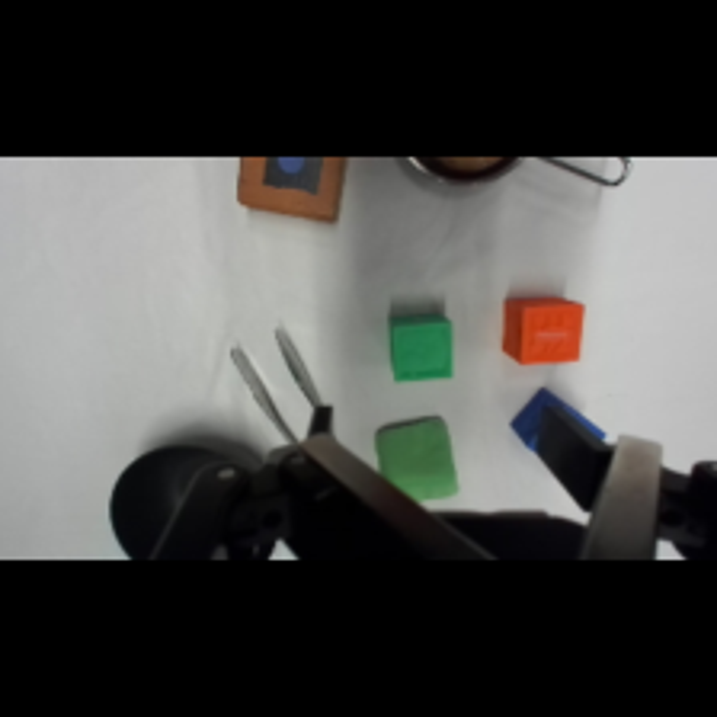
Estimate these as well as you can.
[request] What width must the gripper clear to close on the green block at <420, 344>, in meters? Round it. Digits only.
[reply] 0.06
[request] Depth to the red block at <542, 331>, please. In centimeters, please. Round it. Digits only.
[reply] 36
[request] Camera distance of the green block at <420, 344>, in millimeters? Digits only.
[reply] 371
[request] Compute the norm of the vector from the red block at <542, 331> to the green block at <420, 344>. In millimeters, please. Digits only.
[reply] 114
